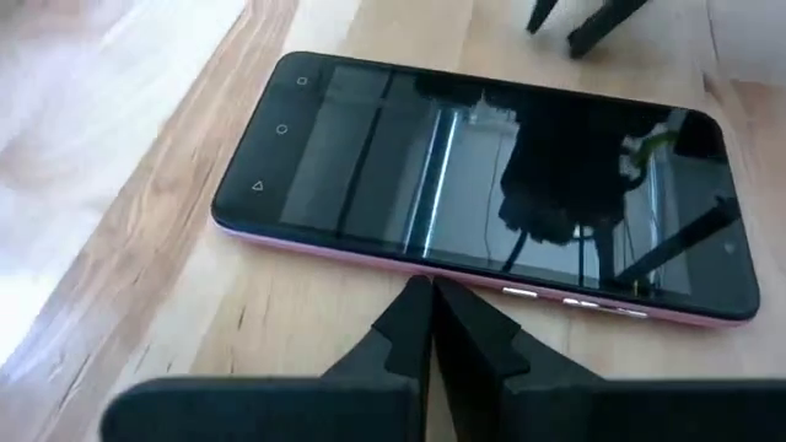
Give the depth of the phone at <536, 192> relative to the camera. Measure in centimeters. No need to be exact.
11
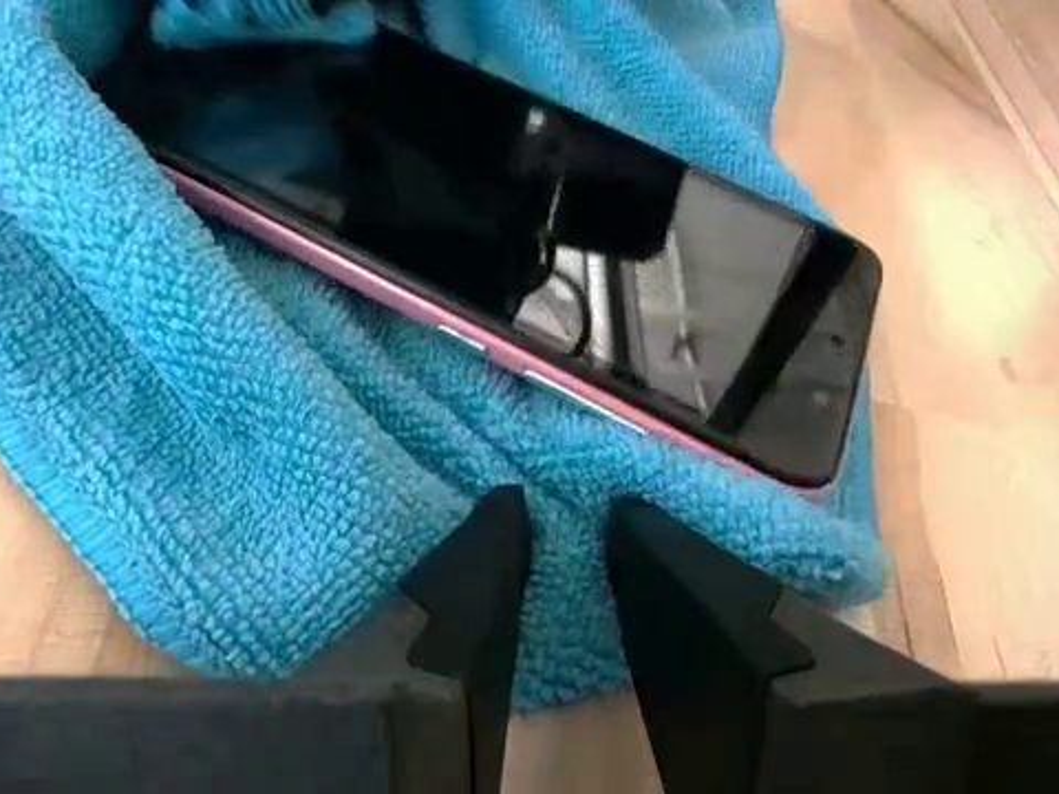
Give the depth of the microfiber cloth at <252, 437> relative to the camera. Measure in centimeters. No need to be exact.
10
